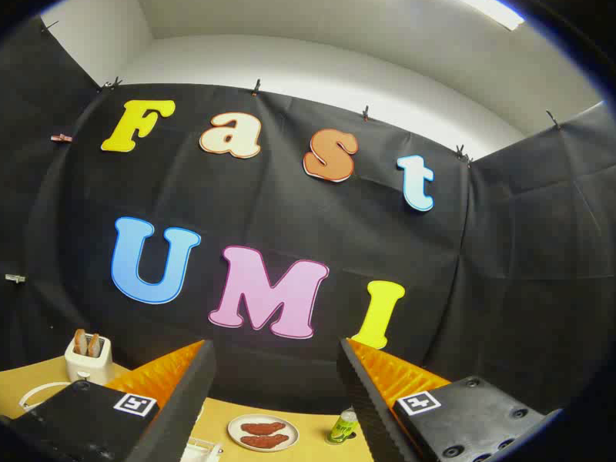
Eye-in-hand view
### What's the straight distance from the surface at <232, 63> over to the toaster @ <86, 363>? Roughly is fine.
~1701 millimetres

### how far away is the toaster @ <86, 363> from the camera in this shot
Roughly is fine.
~343 millimetres

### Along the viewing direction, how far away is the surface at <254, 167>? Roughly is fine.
~851 millimetres

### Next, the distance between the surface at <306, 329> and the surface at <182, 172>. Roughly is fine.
~757 millimetres

